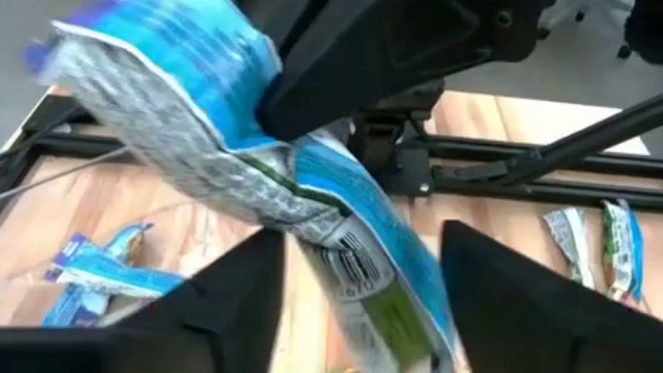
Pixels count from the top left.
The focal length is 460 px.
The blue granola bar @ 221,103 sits 9.1 cm from the camera.
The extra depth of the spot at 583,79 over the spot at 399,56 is 203.1 cm.
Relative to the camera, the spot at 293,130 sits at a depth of 10.3 cm.
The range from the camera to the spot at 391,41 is 10.9 cm.
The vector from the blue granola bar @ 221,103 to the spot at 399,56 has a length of 4.7 cm.
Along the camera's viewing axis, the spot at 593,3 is 267.1 cm out.
